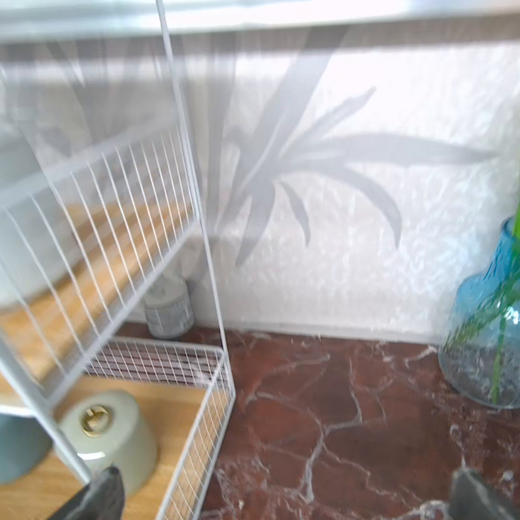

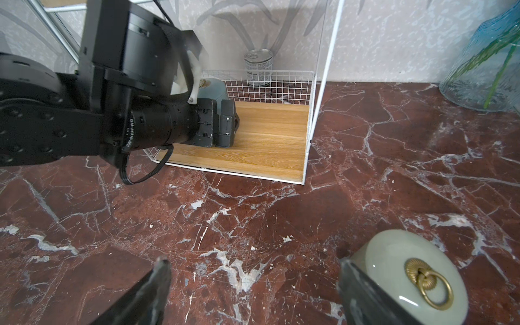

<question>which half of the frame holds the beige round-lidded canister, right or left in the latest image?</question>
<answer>right</answer>
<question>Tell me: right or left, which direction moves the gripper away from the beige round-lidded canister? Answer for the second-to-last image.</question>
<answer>right</answer>
